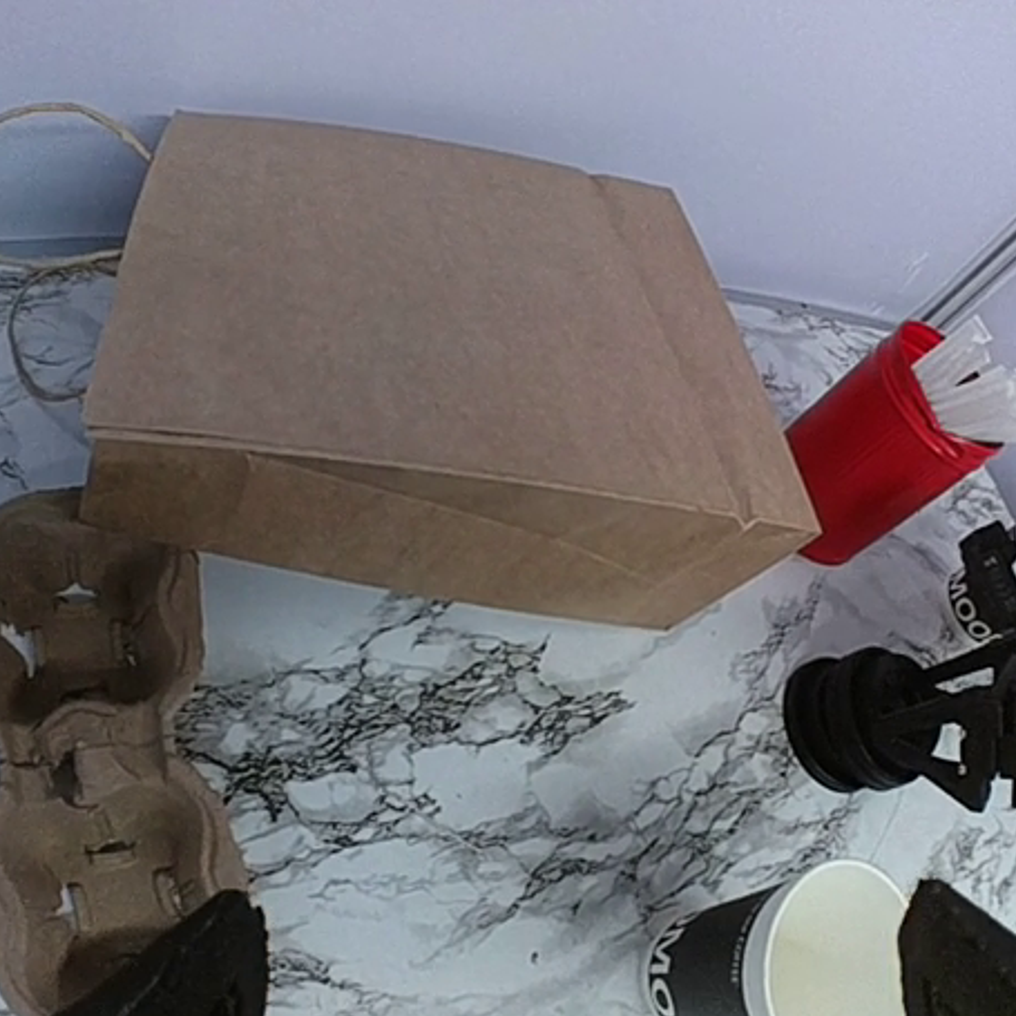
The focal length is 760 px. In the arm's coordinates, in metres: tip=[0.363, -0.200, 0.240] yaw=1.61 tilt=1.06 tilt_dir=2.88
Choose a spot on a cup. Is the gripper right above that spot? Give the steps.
Cup: pixel (787, 972)
Going straight down, the gripper lands at: (321, 945)
Error right in the image ~ 0.158 m
Error up in the image ~ -0.011 m
Image right, in the arm's axes = (cos(yaw), sin(yaw)) = (cos(1.61), sin(1.61)) = (-0.039, 0.999)
Image up, in the arm's axes = (-sin(yaw), cos(yaw)) = (-0.999, -0.039)
Move = error right * image right + error up * image up = 0.158 * (-0.039, 0.999) + (-0.011) * (-0.999, -0.039) = (0.005, 0.158) m
New position = tip + move = (0.363, -0.200) + (0.005, 0.158) = (0.368, -0.042) m
Length of the move = sqrt(0.005**2 + 0.158**2) = 0.158 m
Lined up (within 0.02 m)? 0.158 >= 0.02, so no
